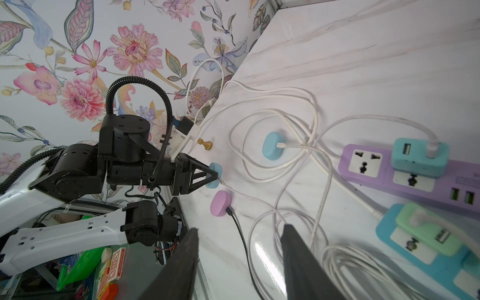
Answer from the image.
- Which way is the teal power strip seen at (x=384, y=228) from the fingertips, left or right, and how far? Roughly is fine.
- right: 18 cm
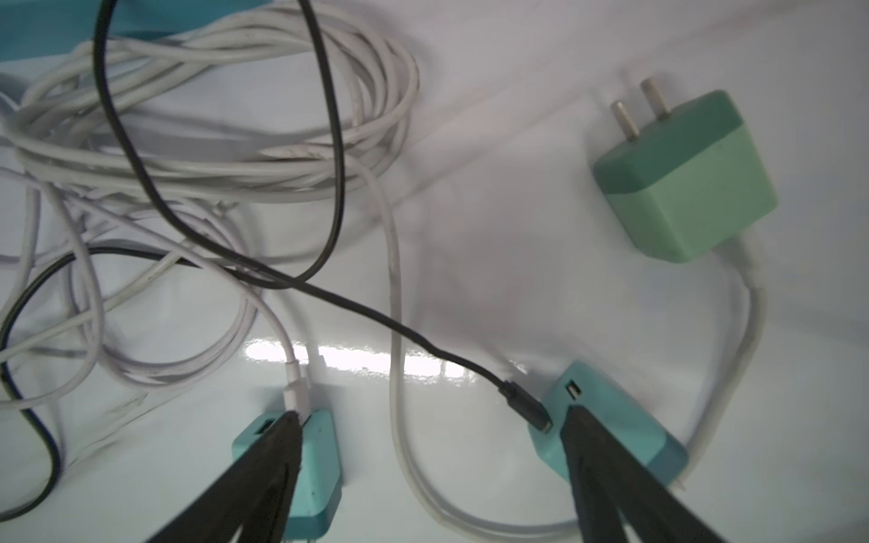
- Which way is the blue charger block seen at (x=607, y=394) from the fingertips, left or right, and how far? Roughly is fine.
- right: 8 cm
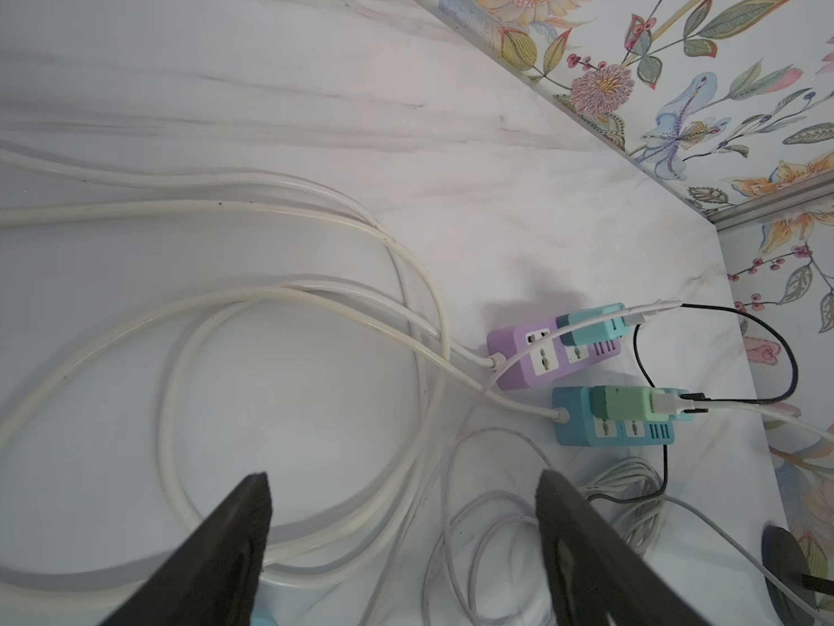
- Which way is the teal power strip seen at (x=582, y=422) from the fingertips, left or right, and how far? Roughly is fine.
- right: 15 cm
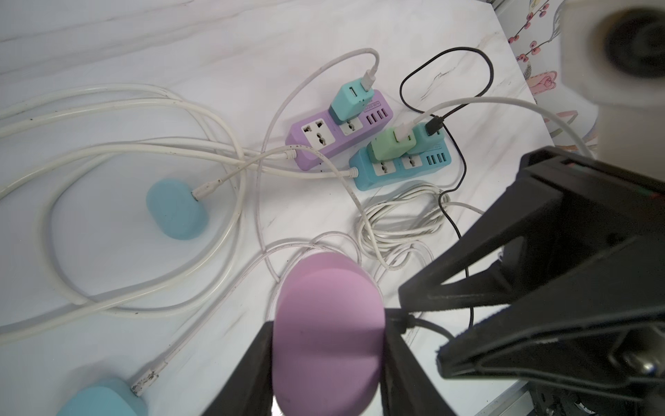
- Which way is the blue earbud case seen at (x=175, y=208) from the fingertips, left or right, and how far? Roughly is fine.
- left: 14 cm
